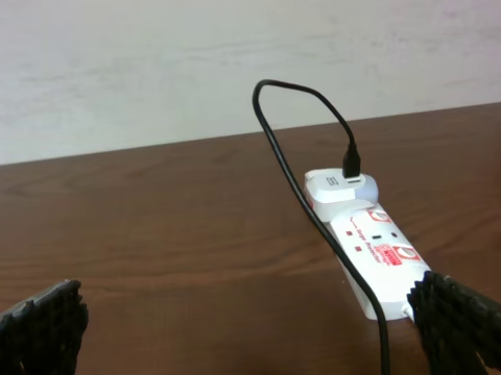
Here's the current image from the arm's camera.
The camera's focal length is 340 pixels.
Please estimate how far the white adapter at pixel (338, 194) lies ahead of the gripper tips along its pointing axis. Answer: about 10 inches
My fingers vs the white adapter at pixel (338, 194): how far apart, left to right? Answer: 4 inches right
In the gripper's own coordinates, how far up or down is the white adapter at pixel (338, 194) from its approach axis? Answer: 3 inches down
